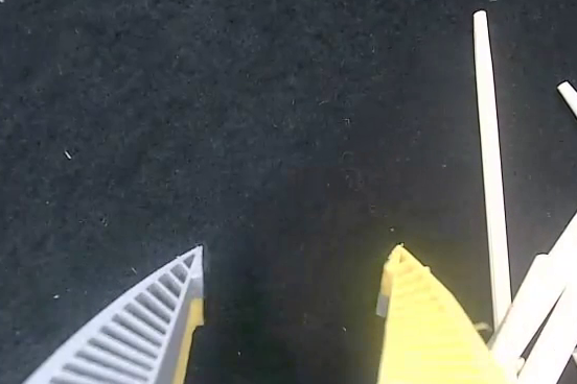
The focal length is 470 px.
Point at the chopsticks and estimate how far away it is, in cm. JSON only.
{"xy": [491, 158], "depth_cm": 17.6}
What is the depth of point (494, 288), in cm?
16.6
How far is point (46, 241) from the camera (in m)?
0.14
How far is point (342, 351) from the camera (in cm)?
15.2
